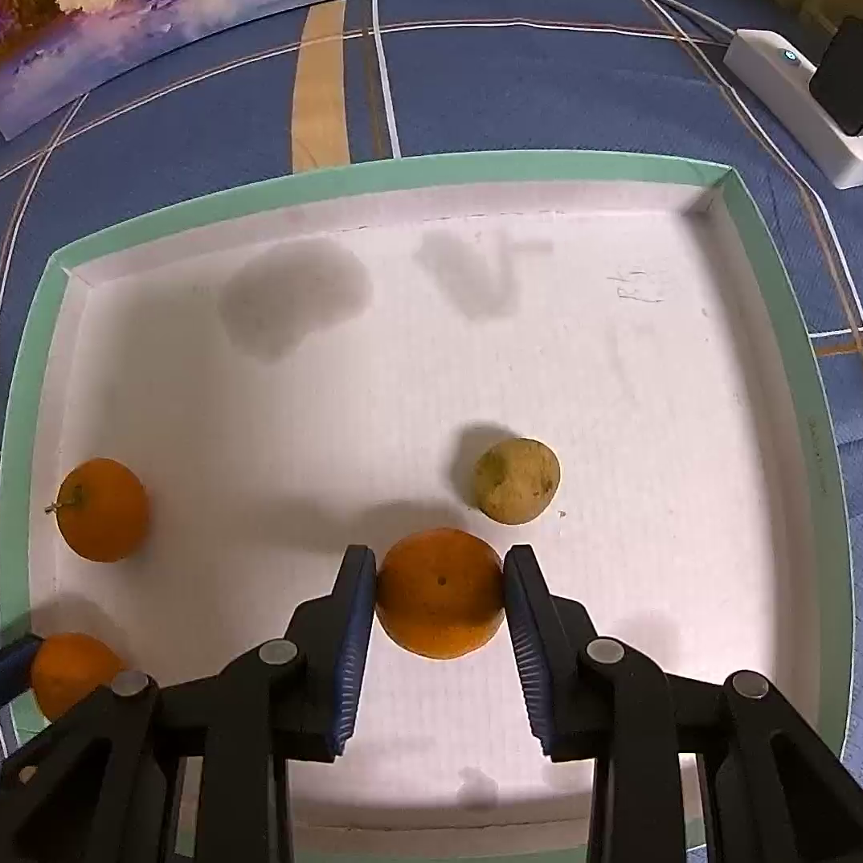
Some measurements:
[request] From this photo, how wide is the small yellow-brown fruit at [515, 480] in centimetres?
[reply] 2.4cm
[request] From the stem at [59, 505], how far is the small yellow-brown fruit at [515, 480] in centimetres?
[reply] 14.6cm
